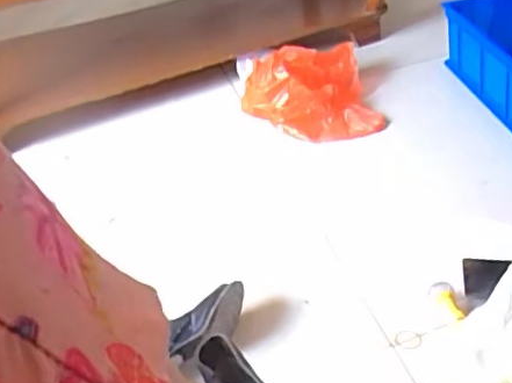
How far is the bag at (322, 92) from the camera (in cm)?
155.6
